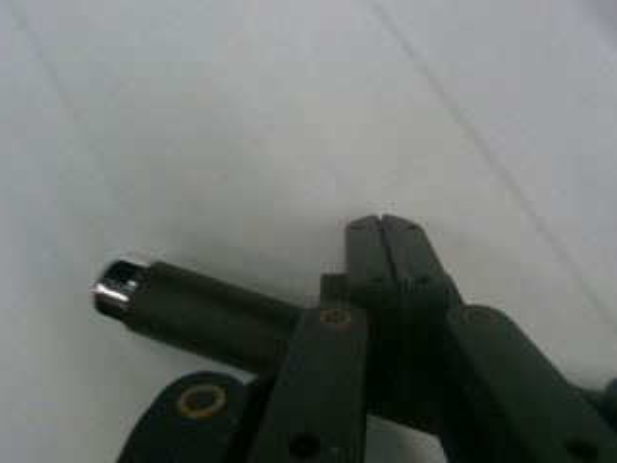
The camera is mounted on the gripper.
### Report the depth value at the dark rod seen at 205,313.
0.089 m.

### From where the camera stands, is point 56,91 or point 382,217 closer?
Point 382,217.

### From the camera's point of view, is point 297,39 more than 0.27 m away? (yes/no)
No.

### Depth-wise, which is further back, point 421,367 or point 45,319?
Point 45,319.

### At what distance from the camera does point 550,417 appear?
0.049 m.

